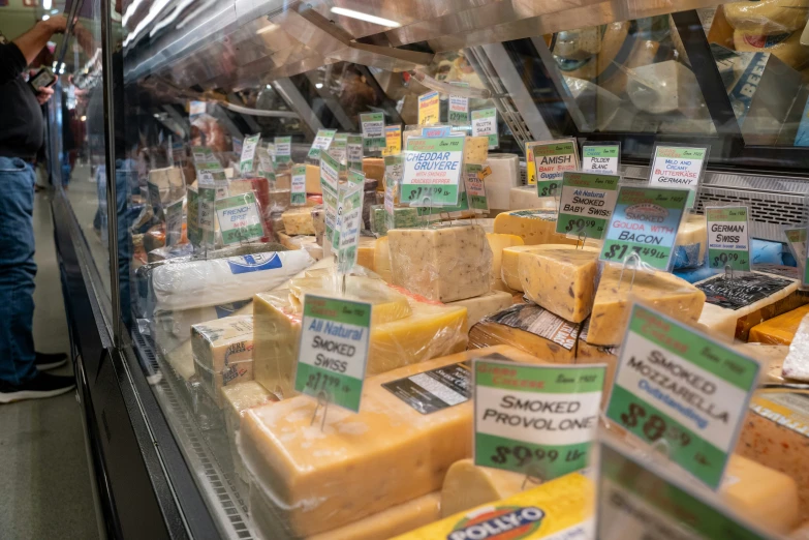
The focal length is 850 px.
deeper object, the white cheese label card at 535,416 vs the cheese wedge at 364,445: The cheese wedge
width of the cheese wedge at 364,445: 9.6 cm
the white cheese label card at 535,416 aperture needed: 9.8 cm
